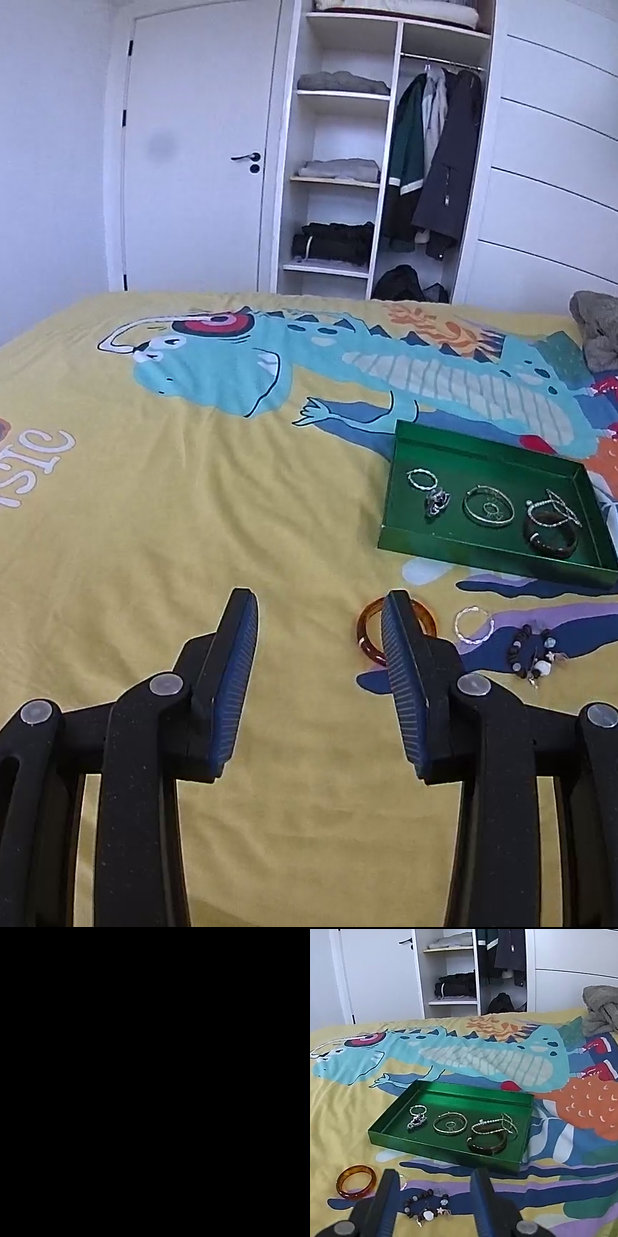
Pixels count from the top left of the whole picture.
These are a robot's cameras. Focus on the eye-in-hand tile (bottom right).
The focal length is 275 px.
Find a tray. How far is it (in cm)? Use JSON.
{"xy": [448, 1149], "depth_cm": 46.7}
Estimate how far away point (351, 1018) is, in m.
2.69
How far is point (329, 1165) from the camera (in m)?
0.50
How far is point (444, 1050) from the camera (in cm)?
92.8
